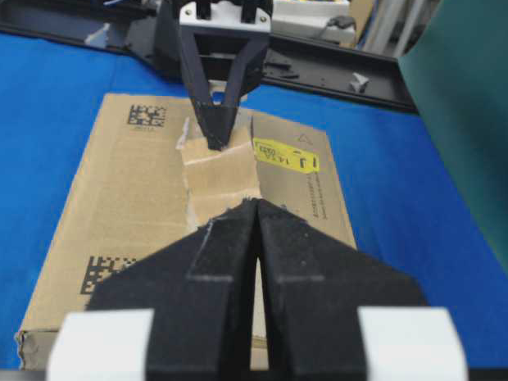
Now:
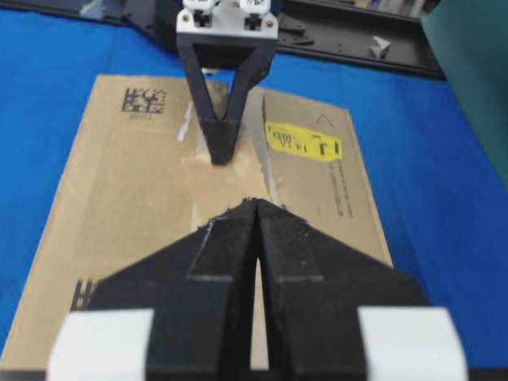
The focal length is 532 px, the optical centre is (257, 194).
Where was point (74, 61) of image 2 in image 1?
[79, 84]
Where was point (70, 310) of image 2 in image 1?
[85, 279]
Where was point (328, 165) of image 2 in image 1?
[306, 176]
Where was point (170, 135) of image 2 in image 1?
[169, 144]
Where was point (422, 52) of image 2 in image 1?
[398, 89]
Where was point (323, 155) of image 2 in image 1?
[302, 167]
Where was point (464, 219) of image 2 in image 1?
[430, 236]
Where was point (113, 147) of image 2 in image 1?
[120, 152]
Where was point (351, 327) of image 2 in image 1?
on the gripper
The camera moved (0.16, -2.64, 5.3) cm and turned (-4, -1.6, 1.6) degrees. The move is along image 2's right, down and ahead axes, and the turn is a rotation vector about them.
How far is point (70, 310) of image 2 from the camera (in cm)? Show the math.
In image 1: (85, 279)
Lens distortion: small
Corrected for the turn = (85, 279) rotated by (4, 1.6, -1.6) degrees = (105, 245)
Shift in y = 245 − 310 = -65 px
Pixels from centre = 245 − 194 = 51 px
Depth = (focal length × move down − pixels from centre × move ahead) ÷ shift = (532 × (-2.64) − 51 × 5.3) ÷ (-65) = (-1404.48 − 270.3) ÷ (-65) = -1674.78 ÷ (-65) = 25.8 cm
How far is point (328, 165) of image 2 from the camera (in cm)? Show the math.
In image 1: (306, 176)
Lens distortion: small
Corrected for the turn = (306, 176) rotated by (4, 1.6, -1.6) degrees = (320, 137)
Shift in y = 137 − 165 = -28 px
Pixels from centre = 137 − 194 = -57 px
Depth = (focal length × move down − pixels from centre × move ahead) ÷ shift = (532 × (-2.64) − (-57) × 5.3) ÷ (-28) = (-1404.48 − (-302.1)) ÷ (-28) = -1102.38 ÷ (-28) = 39.4 cm
